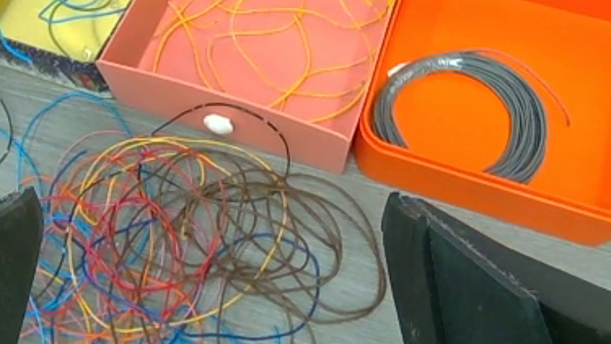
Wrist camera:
Question: Quick one: fingertip distance to the grey coil?
Answer: 35.9 cm

Question: I want to know the distance between the gripper fingertips and the pink box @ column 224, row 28.
Answer: 38.7 cm

